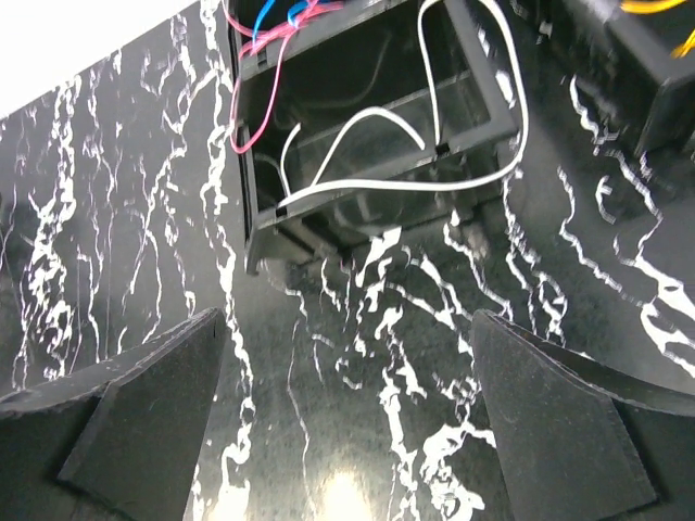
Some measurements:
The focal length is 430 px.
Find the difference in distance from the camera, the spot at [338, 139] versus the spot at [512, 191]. The spot at [338, 139] sits 5.0 centimeters further back.
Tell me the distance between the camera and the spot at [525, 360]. 10.3 centimeters from the camera.
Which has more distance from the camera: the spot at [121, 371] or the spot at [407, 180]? The spot at [407, 180], I'd say.
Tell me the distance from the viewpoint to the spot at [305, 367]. It's about 28.0 centimeters away.
